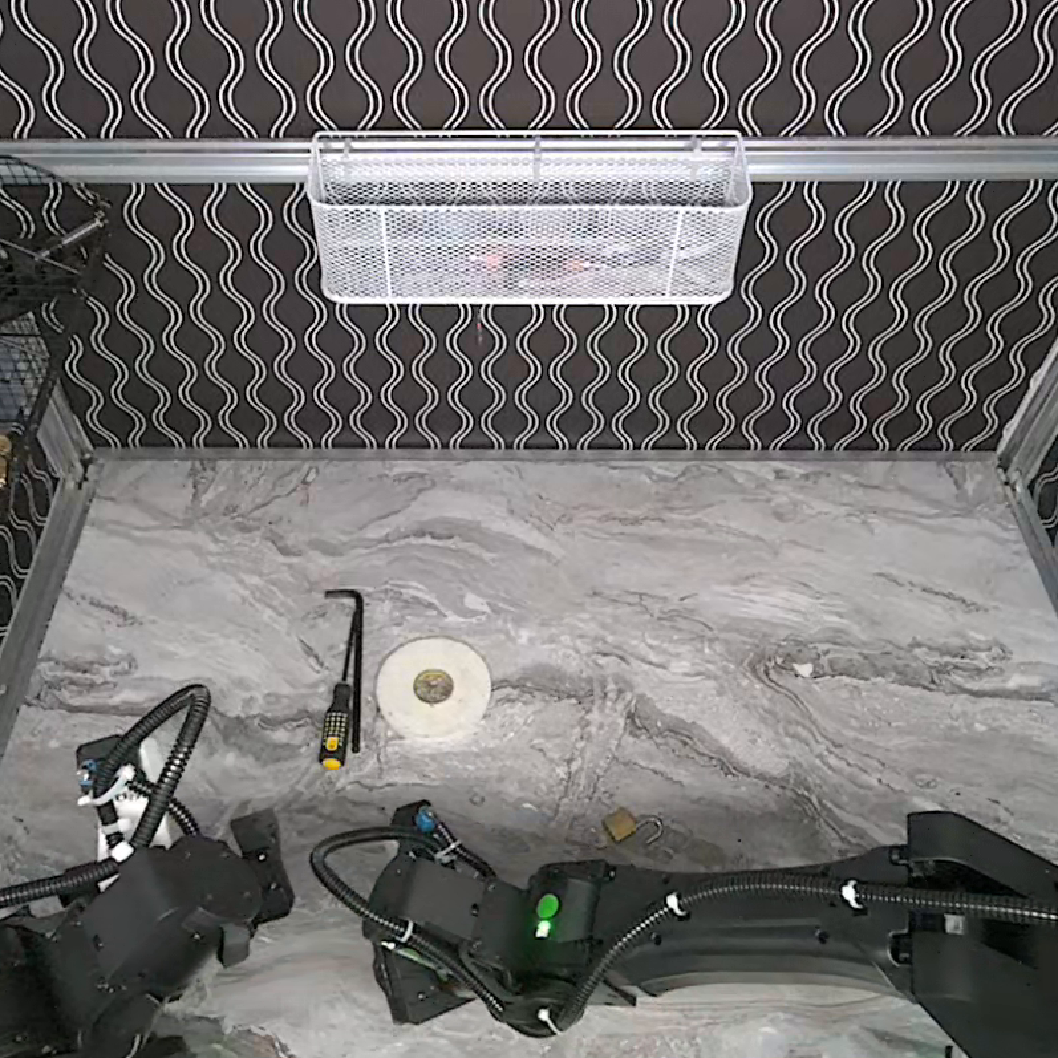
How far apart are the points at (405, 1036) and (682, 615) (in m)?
0.51
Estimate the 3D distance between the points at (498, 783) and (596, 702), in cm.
13.5
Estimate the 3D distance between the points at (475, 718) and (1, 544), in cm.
58.0
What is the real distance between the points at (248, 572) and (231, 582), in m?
0.02
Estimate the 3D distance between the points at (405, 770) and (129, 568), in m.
0.42
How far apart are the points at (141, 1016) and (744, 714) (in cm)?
66.4
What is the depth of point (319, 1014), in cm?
82.2
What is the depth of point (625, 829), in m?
0.92
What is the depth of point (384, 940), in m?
0.60
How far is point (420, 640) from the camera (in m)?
1.05
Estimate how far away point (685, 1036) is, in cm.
81.5
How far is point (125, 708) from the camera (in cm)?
100.3
